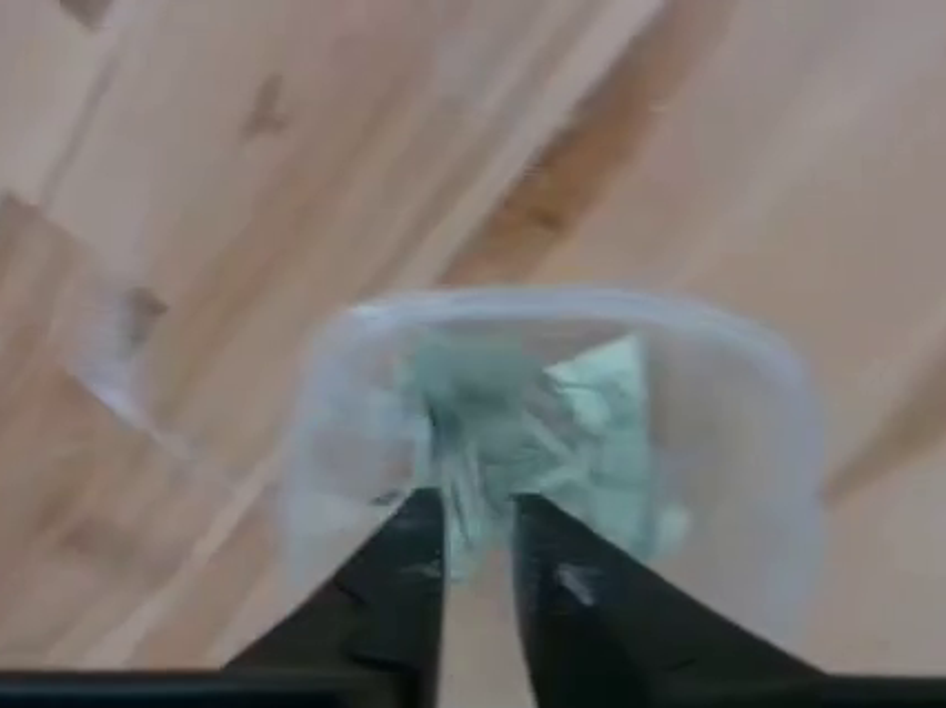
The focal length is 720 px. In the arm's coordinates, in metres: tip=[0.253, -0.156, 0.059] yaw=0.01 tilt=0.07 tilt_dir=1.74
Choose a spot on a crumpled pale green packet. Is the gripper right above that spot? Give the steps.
Crumpled pale green packet: pixel (469, 433)
Where the gripper would land: (469, 421)
Error right in the image ≈ 0.000 m
Error up in the image ≈ -0.003 m
Image right, in the arm's axes = (cos(yaw), sin(yaw)) = (cos(0.01), sin(0.01)) = (1.000, 0.010)
Image up, in the arm's axes = (-sin(yaw), cos(yaw)) = (-0.010, 1.000)
Move = error right * image right + error up * image up = 0.000 * (1.000, 0.010) + (-0.003) * (-0.010, 1.000) = (0.000, -0.003) m
Target = tip + move = (0.253, -0.156) + (0.000, -0.003) = (0.253, -0.159) m
Distance to move = sqrt(0.000^2 + (-0.003)^2) = 0.003 m
Lined up (within 0.02 m)? 0.003 < 0.02, so yes
